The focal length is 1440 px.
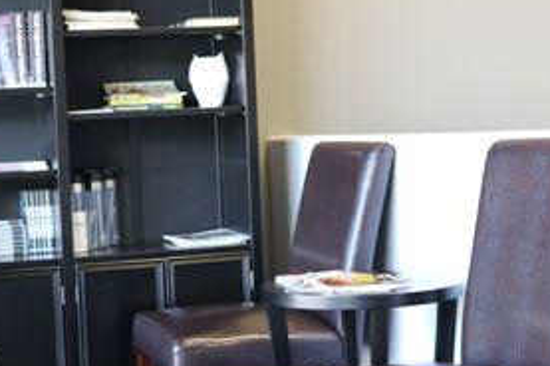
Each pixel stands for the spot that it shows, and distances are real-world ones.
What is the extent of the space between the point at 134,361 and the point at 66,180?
618 millimetres

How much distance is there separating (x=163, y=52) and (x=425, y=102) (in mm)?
1023

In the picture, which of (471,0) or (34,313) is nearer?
(34,313)

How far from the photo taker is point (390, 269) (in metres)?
4.15

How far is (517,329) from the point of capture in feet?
9.96

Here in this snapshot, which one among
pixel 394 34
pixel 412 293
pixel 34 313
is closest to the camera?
pixel 412 293

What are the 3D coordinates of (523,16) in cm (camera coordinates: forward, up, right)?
(549, 62, 93)

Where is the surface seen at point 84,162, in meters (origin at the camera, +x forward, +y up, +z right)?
(4.88, 0.07, -0.65)

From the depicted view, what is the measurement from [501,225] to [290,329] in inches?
39.1

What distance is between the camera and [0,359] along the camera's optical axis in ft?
14.6

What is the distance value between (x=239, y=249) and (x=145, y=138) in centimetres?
57

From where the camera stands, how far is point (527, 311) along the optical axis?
3.01 m

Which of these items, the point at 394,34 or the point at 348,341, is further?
the point at 394,34

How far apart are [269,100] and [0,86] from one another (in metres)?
1.03

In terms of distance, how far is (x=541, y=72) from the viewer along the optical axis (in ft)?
18.1

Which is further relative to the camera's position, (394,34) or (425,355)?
(394,34)

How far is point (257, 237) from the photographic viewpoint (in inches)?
185

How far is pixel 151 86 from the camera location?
481cm

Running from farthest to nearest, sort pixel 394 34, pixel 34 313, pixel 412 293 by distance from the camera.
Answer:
pixel 394 34 > pixel 34 313 > pixel 412 293

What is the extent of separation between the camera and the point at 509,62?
5464 millimetres

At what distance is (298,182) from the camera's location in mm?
4797

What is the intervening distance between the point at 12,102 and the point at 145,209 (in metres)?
0.59

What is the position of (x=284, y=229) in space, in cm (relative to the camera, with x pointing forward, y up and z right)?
(501, -16, 3)
